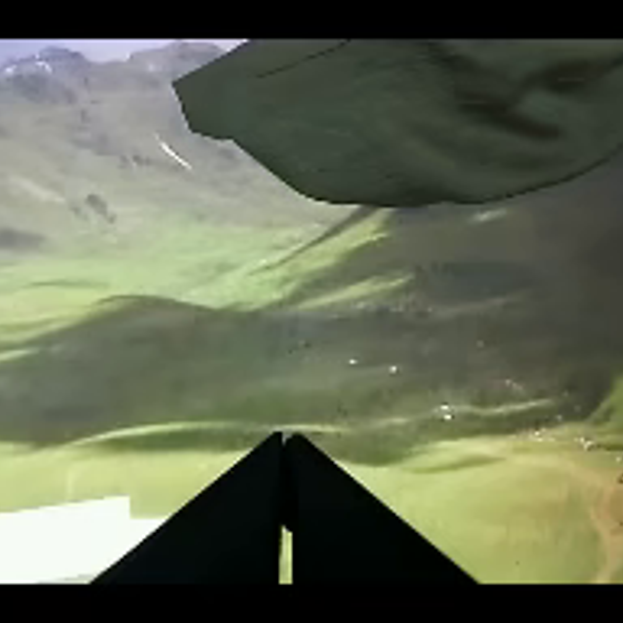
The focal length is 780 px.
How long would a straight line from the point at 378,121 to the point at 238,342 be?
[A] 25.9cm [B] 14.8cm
B
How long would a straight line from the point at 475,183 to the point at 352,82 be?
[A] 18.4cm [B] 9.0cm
B
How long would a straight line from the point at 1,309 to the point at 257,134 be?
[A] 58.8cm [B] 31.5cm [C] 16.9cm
C
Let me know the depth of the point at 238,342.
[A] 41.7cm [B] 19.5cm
A
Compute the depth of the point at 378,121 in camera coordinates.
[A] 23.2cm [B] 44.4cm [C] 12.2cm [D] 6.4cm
B
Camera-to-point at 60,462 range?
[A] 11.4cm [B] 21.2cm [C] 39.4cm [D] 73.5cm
C
